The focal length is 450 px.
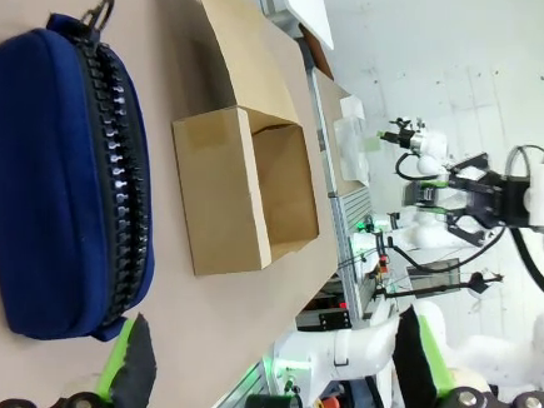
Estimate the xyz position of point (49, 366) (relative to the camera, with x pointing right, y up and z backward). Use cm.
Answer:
(-16.6, -12.4, -29.8)

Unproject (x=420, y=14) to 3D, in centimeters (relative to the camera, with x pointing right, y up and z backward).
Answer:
(116.7, 144.8, -316.5)

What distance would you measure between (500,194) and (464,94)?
297.4 cm

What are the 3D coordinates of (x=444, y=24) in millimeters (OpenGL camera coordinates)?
(1342, 1360, -3124)

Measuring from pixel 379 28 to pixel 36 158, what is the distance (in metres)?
3.484

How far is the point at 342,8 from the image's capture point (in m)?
3.300

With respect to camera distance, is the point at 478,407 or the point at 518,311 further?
the point at 518,311

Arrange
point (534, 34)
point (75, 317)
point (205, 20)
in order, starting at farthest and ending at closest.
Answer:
point (534, 34)
point (205, 20)
point (75, 317)

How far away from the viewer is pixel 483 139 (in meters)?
3.195

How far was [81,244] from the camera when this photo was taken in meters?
0.245

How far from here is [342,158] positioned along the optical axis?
7.210ft

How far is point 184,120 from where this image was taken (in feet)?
1.660

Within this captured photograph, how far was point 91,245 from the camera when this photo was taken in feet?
0.808

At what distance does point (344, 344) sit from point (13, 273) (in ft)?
2.755

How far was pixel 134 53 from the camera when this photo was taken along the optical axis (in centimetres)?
45.8

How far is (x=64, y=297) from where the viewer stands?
0.812 feet

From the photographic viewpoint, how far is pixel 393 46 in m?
3.297

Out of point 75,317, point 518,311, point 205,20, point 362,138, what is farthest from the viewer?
point 518,311

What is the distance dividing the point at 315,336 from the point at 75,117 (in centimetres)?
89.6

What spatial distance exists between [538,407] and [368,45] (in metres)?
3.587

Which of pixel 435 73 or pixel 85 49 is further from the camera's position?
pixel 435 73

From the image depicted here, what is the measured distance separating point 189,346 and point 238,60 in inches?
13.23

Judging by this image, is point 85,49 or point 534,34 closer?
point 85,49
